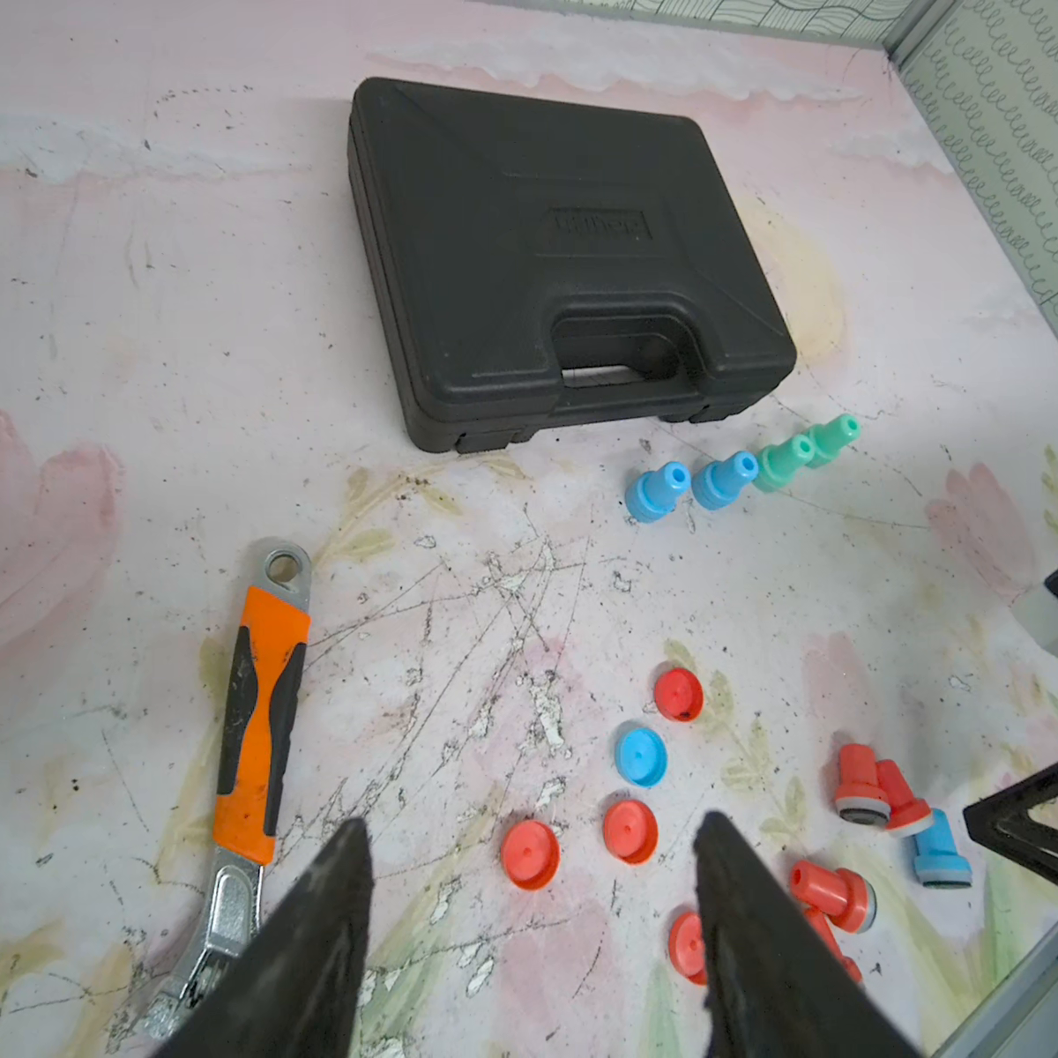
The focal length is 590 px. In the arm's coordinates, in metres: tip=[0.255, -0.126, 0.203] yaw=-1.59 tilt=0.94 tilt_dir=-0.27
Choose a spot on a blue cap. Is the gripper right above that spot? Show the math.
Blue cap: pixel (642, 755)
Where the gripper would land: (396, 820)
Error right in the image ≈ 0.120 m
Error up in the image ≈ 0.027 m
Image right, in the arm's axes = (cos(yaw), sin(yaw)) = (cos(-1.59), sin(-1.59)) = (-0.019, -1.000)
Image up, in the arm's axes = (-sin(yaw), cos(yaw)) = (1.000, -0.019)
Move = error right × image right + error up × image up = 0.120 × (-0.019, -1.000) + 0.027 × (1.000, -0.019) = (0.025, -0.121) m
New position = tip + move = (0.255, -0.126) + (0.025, -0.121) = (0.280, -0.247) m
Length of the move = √(0.025² + (-0.121)²) = 0.124 m
Lined up (within 0.02 m)? 0.124 ≥ 0.02, so no
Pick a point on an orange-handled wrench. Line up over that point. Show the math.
Orange-handled wrench: pixel (258, 724)
Where the gripper would land: (396, 820)
Error right in the image ≈ -0.061 m
Error up in the image ≈ 0.034 m
Image right, in the arm's axes = (cos(yaw), sin(yaw)) = (cos(-1.59), sin(-1.59)) = (-0.019, -1.000)
Image up, in the arm's axes = (-sin(yaw), cos(yaw)) = (1.000, -0.019)
Move = error right × image right + error up × image up = -0.061 × (-0.019, -1.000) + 0.034 × (1.000, -0.019) = (0.035, 0.060) m
New position = tip + move = (0.255, -0.126) + (0.035, 0.060) = (0.290, -0.066) m
Length of the move = √(0.035² + 0.060²) = 0.069 m
Lined up to begin with (within 0.02 m)? 0.069 ≥ 0.02, so no
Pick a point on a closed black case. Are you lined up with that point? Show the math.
Closed black case: pixel (561, 257)
Where the gripper would land: (396, 820)
Error right in the image ≈ 0.052 m
Error up in the image ≈ 0.251 m
Image right, in the arm's axes = (cos(yaw), sin(yaw)) = (cos(-1.59), sin(-1.59)) = (-0.019, -1.000)
Image up, in the arm's axes = (-sin(yaw), cos(yaw)) = (1.000, -0.019)
Move = error right × image right + error up × image up = 0.052 × (-0.019, -1.000) + 0.251 × (1.000, -0.019) = (0.250, -0.057) m
New position = tip + move = (0.255, -0.126) + (0.250, -0.057) = (0.505, -0.183) m
Length of the move = √(0.250² + (-0.057)²) = 0.256 m
Lined up (within 0.02 m)? 0.256 ≥ 0.02, so no
